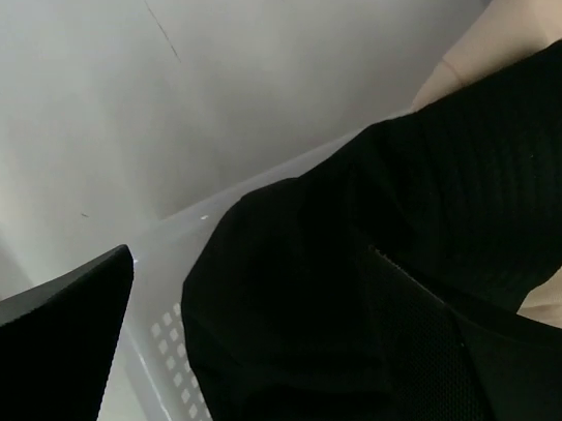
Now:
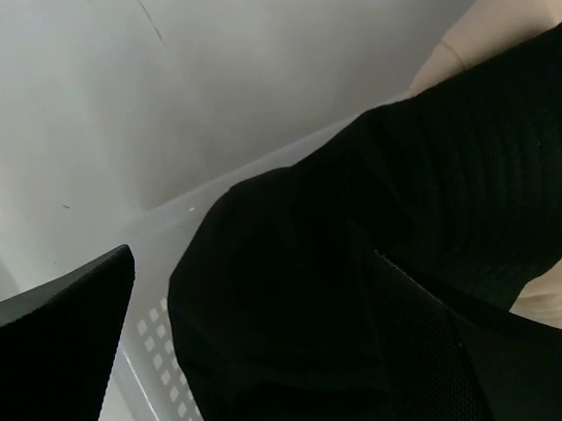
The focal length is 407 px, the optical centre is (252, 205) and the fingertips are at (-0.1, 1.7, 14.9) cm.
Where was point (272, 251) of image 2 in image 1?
[282, 257]
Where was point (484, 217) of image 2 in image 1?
[482, 226]
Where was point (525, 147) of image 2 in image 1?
[519, 159]
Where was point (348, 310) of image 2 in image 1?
[354, 313]
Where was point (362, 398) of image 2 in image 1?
[368, 399]
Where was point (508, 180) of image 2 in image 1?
[504, 190]
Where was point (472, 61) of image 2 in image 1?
[471, 79]
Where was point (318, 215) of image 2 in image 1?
[324, 223]
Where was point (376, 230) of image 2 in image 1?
[379, 237]
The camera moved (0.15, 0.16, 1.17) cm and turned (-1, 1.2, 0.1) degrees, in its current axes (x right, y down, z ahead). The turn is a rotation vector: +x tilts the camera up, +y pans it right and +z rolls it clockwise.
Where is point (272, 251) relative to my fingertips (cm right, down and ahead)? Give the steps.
Match in image 1: (282, 257)
Lens distortion: small
With the camera's turn undone = (282, 257) rotated by (1, -1.2, -0.1) degrees = (273, 250)
Disparity in x = 273 − 272 = 1 px, too small to triangulate
Depth by eye ≈ 17.2 cm
Right of the camera = (x − centre x) × depth ÷ focal length = (272 − 252) × 17.2 ÷ 407 = 0.8 cm
Down from the camera = (y − centre y) × depth ÷ focal length = (251 − 205) × 17.2 ÷ 407 = 1.9 cm
Offset = (right, down, depth) − fingertips = (0.8, 1.9, 17.2) − (-0.1, 1.7, 14.9) = (0.9, 0.2, 2.3) cm
Is that point where the fingertips would close? no
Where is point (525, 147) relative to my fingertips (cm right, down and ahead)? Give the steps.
Match in image 1: (519, 159)
Lens distortion: small
With the camera's turn undone = (519, 159) rotated by (1, -1.2, -0.1) degrees = (507, 152)
Disparity in x = 507 − 525 = -18 px
Pixels from centre = 507 − 252 = 255 px
Depth = (focal length × move right − pixels from centre × move ahead) ÷ disparity = (407 × 0.15 − 255 × 1.17) ÷ (-18) = (61.05 − 298.35) ÷ (-18) = -237.3 ÷ (-18) = 13.2 cm
Right of the camera = (x − centre x) × depth ÷ focal length = (525 − 252) × 13.2 ÷ 407 = 8.9 cm
Down from the camera = (y − centre y) × depth ÷ focal length = (147 − 205) × 13.2 ÷ 407 = -1.9 cm
Offset = (right, down, depth) − fingertips = (8.9, -1.9, 13.2) − (-0.1, 1.7, 14.9) = (9.0, -3.6, -1.7) cm
Is that point where the fingertips would close? no
